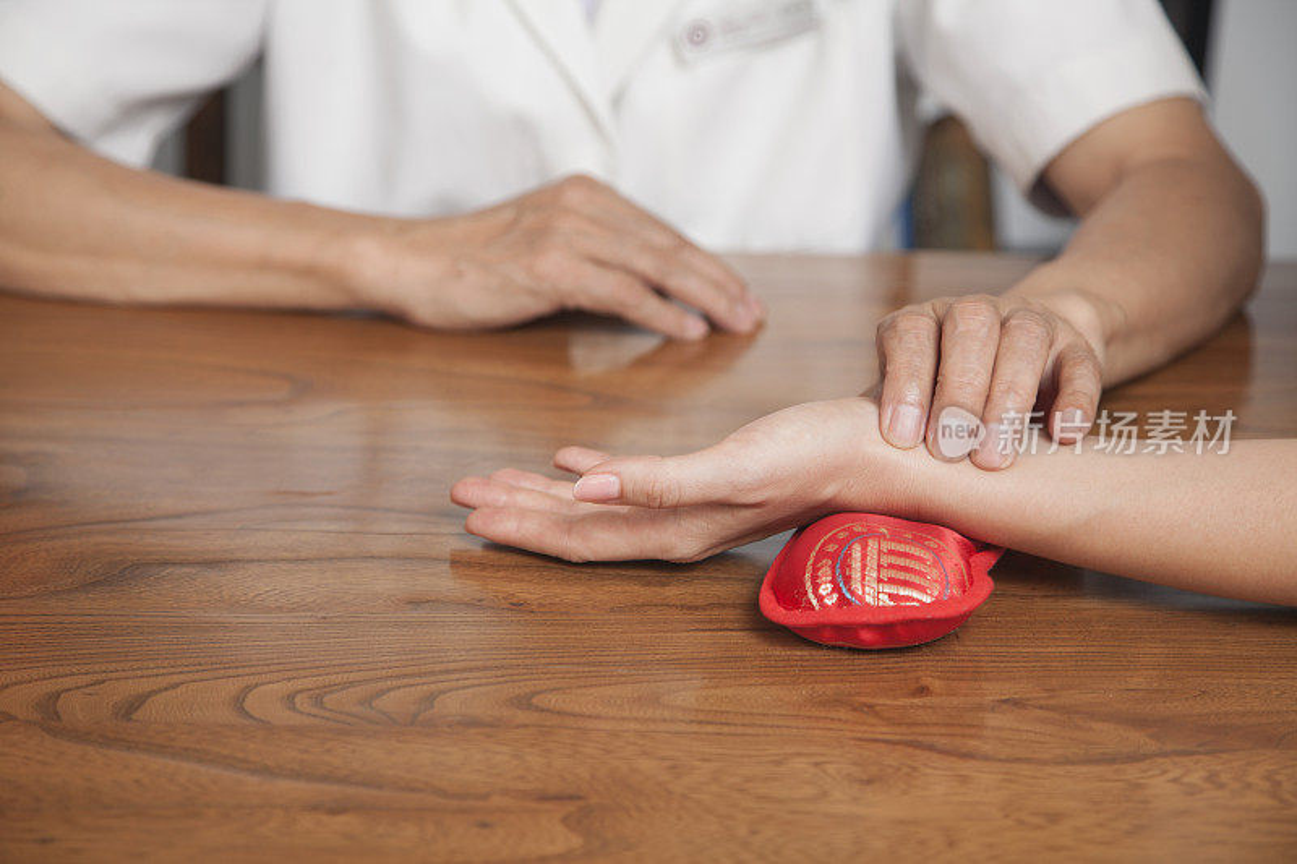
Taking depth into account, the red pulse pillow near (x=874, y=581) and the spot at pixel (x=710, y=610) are 0.077 m apart.
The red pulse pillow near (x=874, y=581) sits 0.752 m from the camera.
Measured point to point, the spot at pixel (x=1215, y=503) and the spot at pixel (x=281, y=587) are 0.420 m apart.
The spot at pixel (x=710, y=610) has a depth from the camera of 0.787 m.
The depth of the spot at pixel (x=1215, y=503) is 0.821 m.
